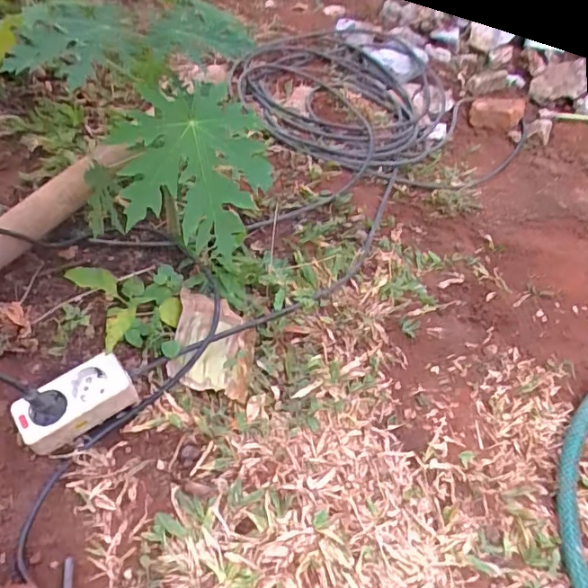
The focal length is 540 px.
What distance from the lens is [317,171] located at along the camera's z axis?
3.070ft

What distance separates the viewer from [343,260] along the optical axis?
0.794m

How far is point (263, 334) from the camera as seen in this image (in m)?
0.671

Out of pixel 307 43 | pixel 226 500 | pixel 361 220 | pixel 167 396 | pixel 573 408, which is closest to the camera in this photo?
pixel 226 500

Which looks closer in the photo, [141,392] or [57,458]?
[57,458]

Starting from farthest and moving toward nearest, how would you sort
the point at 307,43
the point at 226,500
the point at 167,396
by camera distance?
the point at 307,43
the point at 167,396
the point at 226,500

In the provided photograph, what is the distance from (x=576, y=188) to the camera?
99.2 cm

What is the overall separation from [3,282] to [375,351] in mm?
479

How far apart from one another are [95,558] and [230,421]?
0.179 metres

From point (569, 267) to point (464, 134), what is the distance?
1.225 feet

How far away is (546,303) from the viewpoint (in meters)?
0.796

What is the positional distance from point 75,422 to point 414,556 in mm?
365

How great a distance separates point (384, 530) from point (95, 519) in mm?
287

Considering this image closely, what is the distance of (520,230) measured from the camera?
0.920 metres

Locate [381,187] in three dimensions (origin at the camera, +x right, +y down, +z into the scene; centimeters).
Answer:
(15.2, -18.5, 93.9)

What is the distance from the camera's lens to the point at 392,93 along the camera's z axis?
1.173 m

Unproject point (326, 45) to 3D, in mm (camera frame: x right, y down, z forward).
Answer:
(78, -594, 1291)

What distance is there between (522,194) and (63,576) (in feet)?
2.976

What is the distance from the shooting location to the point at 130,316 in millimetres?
582

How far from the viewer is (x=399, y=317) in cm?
74.3

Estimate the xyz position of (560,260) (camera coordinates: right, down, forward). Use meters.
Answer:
(0.430, -0.054, 0.870)

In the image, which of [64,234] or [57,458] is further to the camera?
[64,234]

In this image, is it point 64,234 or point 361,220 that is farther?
point 361,220
